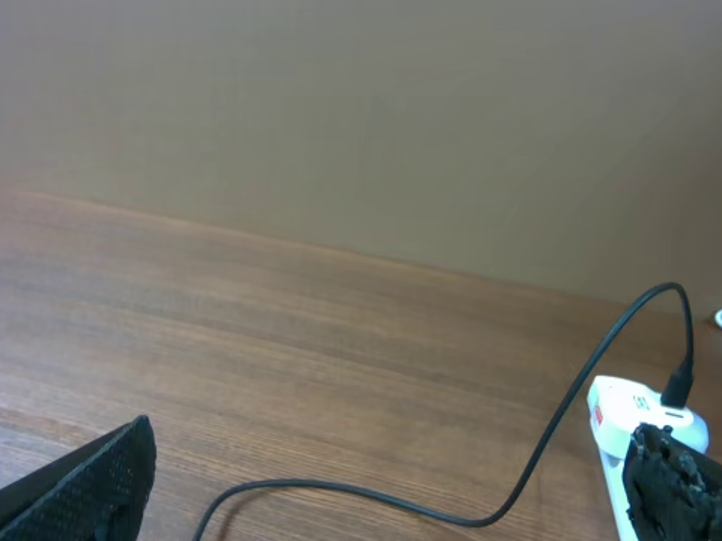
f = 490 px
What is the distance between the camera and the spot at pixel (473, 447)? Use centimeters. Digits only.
35.0
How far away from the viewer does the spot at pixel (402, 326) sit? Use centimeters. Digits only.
49.4
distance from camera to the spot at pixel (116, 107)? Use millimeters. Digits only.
648
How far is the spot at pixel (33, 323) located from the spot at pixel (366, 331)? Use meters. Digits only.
0.291
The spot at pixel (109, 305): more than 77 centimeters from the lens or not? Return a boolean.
False
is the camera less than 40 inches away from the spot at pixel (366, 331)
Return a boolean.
True
